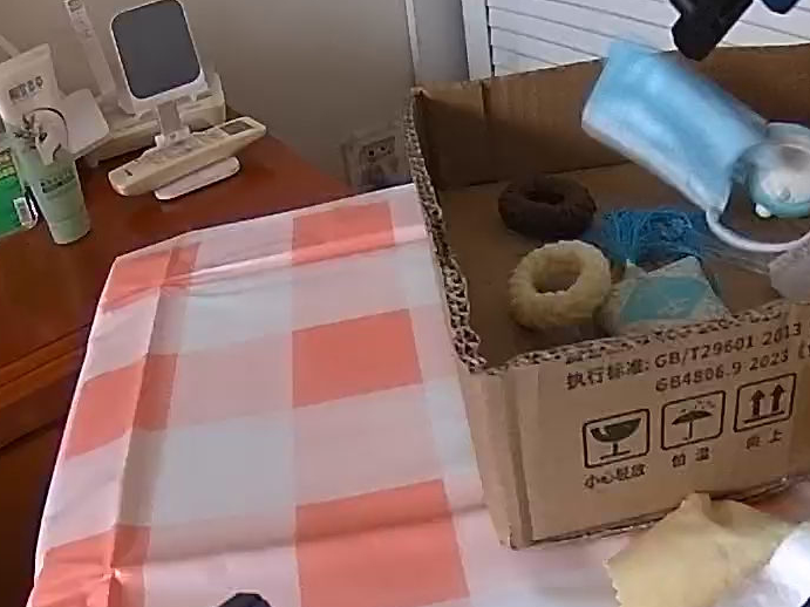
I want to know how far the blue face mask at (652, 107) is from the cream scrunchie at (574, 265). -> Around 0.086 m
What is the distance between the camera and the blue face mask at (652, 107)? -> Around 0.369 m
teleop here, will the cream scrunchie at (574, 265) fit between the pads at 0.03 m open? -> No
